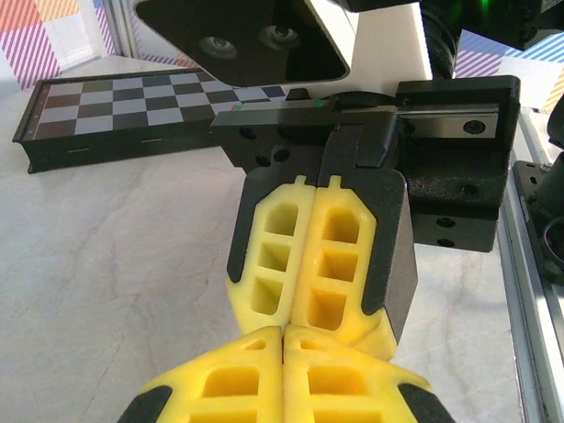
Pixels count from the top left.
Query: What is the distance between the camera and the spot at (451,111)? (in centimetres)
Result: About 10.8 cm.
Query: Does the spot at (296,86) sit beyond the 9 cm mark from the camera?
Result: Yes.
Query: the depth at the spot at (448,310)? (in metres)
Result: About 0.284 m.
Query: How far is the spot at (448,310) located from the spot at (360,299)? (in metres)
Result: About 0.227 m.
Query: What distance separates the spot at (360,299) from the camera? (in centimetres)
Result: About 9.4 cm.
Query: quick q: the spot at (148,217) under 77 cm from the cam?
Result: Yes.
